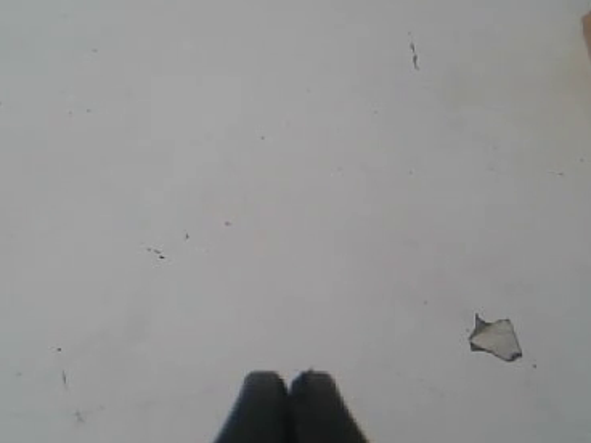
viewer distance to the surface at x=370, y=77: 43.5 cm.
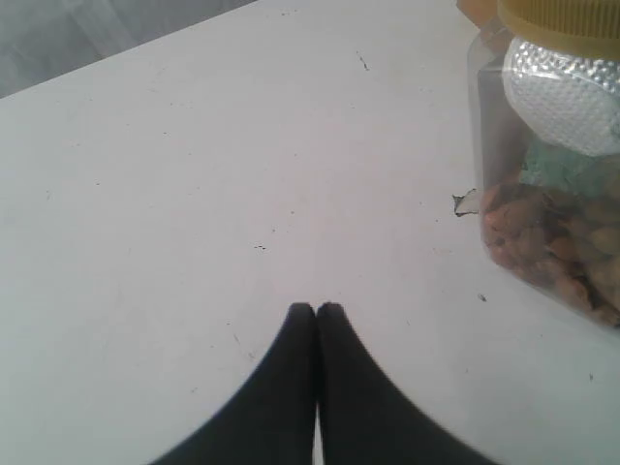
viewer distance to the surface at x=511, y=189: 22.3 cm.
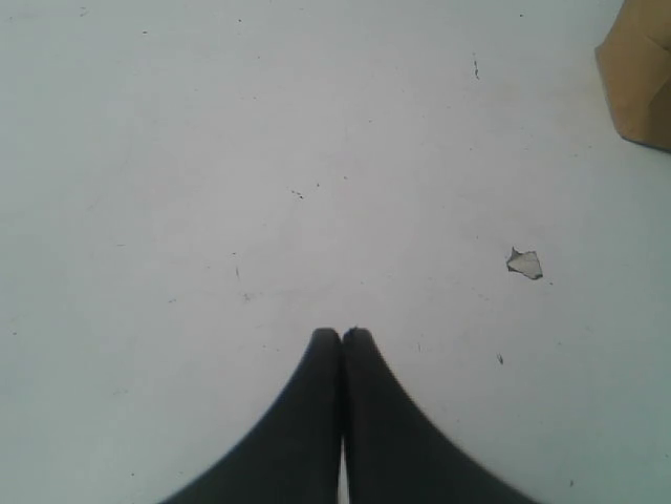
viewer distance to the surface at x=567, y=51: 47.8 cm.
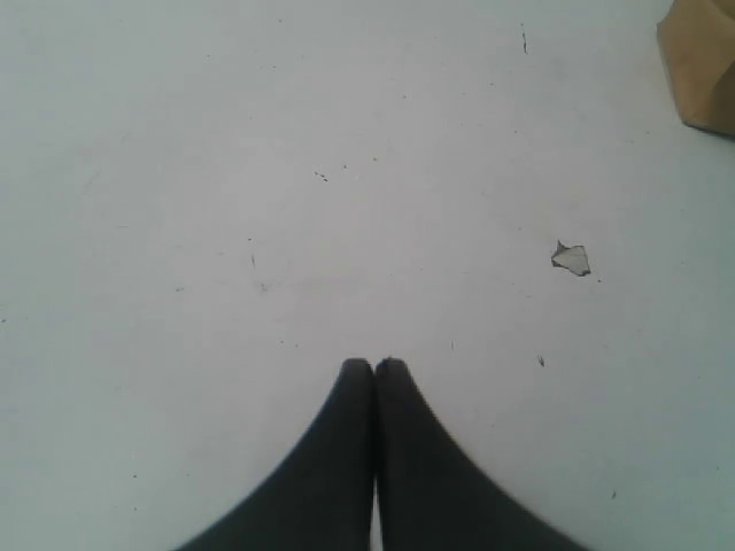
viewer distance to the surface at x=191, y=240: 26.2 cm.
